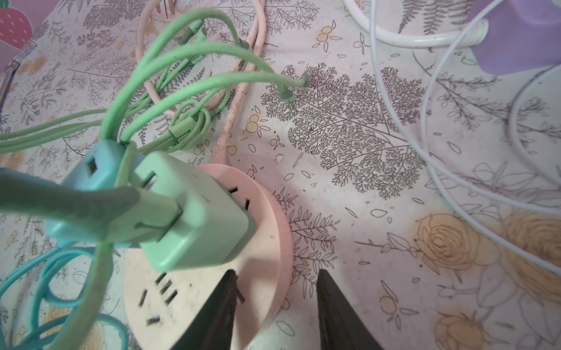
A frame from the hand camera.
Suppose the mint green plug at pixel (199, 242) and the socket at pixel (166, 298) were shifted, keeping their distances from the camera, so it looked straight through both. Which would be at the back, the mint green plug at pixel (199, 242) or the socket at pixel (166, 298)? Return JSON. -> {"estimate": "the socket"}
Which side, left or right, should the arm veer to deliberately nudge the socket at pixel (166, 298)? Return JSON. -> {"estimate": "left"}
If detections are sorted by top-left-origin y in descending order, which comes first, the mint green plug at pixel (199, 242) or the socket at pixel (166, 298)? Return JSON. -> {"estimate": "the socket"}
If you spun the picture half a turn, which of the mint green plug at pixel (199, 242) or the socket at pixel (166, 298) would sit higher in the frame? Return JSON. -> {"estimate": "the socket"}
